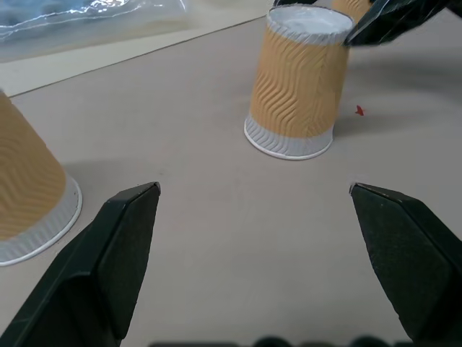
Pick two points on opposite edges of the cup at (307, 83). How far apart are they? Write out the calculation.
True span ~ 6.0 cm
Opposite edges: (257, 74), (341, 90)
Span in pixels = sqrt((341 - 257)**2 + (90 - 74)**2) = 86 px
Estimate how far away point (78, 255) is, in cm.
6.1
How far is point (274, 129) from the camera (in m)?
0.21
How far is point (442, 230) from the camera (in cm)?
6.7
